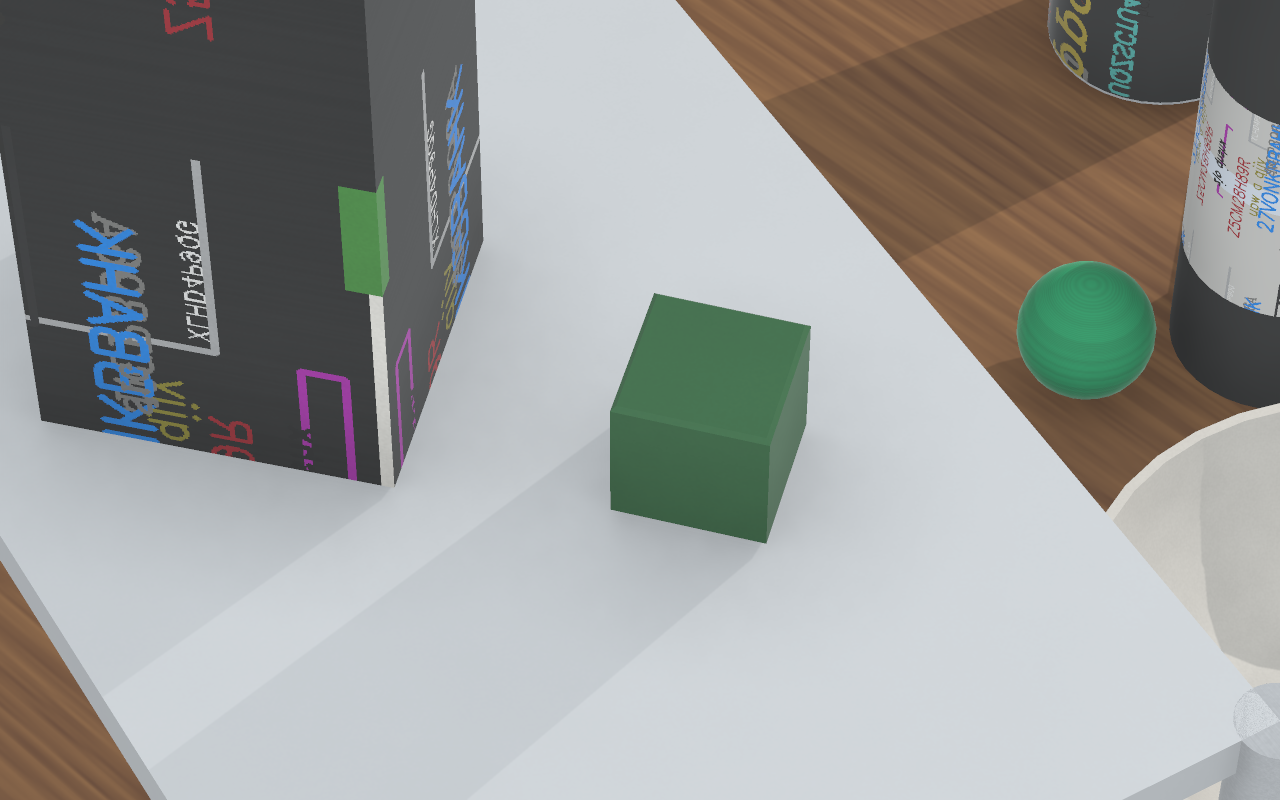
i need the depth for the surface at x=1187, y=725 88.1cm.
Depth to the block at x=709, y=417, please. 88.9cm.
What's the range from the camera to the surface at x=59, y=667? 123.6cm.
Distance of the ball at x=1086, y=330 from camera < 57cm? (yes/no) No.
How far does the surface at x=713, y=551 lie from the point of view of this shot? 90.8cm.
